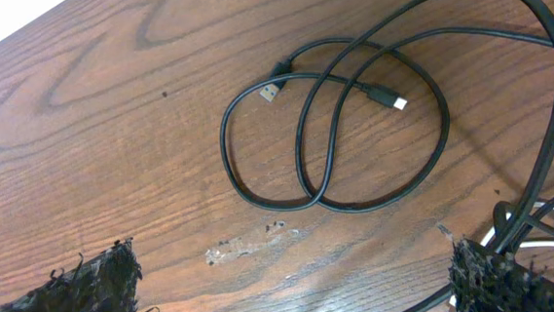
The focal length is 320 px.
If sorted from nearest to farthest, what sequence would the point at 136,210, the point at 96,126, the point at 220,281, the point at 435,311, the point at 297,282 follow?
the point at 435,311 → the point at 297,282 → the point at 220,281 → the point at 136,210 → the point at 96,126

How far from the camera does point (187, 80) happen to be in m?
0.287

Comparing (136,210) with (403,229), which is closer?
(403,229)

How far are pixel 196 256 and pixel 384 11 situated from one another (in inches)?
9.65

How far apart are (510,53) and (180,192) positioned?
0.883ft

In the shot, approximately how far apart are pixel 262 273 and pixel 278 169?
0.268ft

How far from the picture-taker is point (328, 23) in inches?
9.80

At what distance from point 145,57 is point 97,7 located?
0.298 feet

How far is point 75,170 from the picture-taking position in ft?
1.045

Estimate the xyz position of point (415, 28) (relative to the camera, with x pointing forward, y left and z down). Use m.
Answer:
(0.226, -0.101, -0.093)

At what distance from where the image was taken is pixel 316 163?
0.784 feet

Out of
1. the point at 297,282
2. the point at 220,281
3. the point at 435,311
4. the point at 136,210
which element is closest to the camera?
the point at 435,311

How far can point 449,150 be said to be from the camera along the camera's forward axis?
0.210 m

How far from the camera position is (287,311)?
9.22 inches

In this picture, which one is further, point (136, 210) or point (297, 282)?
point (136, 210)

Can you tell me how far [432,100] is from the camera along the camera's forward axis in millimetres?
217

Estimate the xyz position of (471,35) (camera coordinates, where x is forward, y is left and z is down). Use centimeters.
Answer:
(21.3, -13.5, -8.3)

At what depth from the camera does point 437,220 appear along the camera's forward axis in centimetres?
20.8

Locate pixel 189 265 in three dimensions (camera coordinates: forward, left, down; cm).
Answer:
(26.6, 7.3, 9.2)

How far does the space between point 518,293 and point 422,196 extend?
0.509 ft

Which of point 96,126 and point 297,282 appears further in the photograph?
point 96,126

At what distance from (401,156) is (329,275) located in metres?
0.100

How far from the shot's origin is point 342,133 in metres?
0.235
